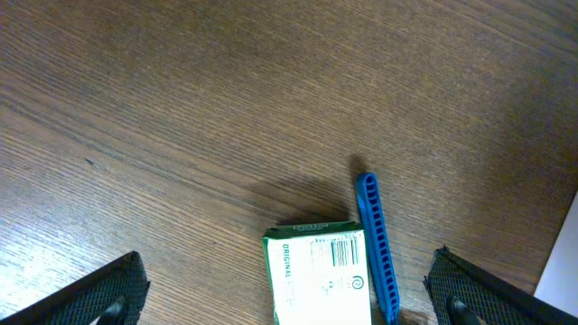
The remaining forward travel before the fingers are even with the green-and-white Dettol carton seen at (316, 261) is 46 millimeters.
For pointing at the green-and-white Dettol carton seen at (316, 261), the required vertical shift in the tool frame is down.
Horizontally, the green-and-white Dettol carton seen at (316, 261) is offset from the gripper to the right.
